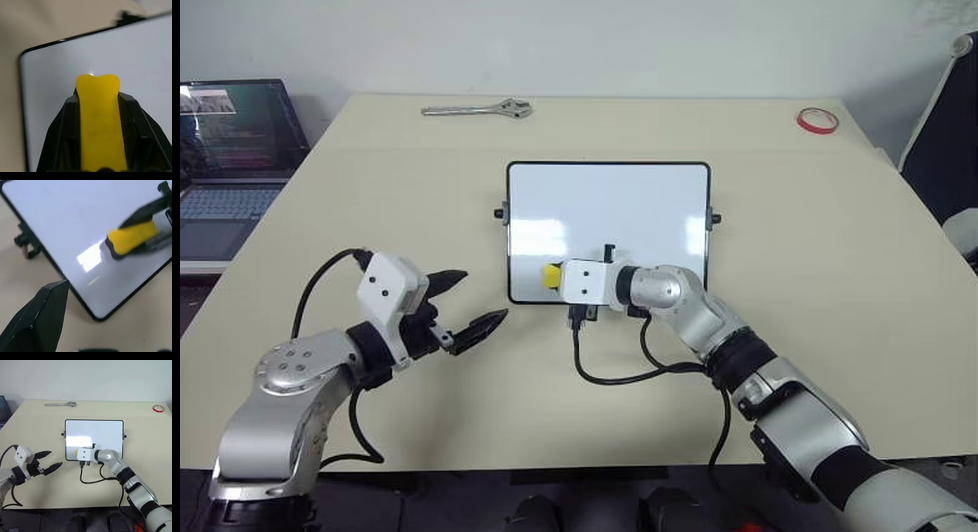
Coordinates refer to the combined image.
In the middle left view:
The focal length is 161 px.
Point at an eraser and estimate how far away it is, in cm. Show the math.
Pixel: (132, 239)
Edge pixels: (109, 248), (154, 225)
Apparent span = sqrt((154 - 109)^2 + (248 - 225)^2) = 51 px
Physical span ≈ 6.0 cm
Distance from the camera = focal length * physical span / apparent span = 161 * 6.0 / 51 = 18.9 cm
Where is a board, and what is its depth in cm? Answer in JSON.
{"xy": [61, 219], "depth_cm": 18.7}
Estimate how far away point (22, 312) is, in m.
0.064
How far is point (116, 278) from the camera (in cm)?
19.5
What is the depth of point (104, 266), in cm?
19.3
